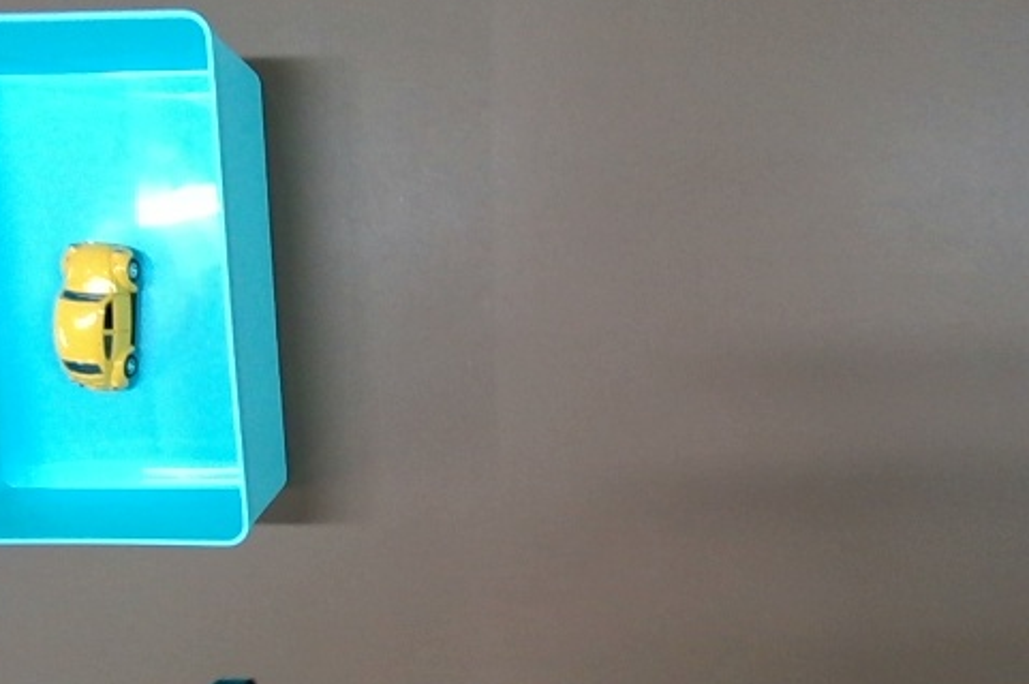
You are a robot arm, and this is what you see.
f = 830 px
Input: Let me know the depth of the teal bin. Round it. Reply in plain English.
Output: 23 inches.
Input: Give the true size of the yellow beetle car along its longest axis. Round it. Reply in plain English.
Output: around 4 inches
Input: How far would I have to move to get from the yellow beetle car at (95, 306) to the teal bin at (28, 135) in a straight line? Round it. Reply in plain English.
Output: About 5 inches.
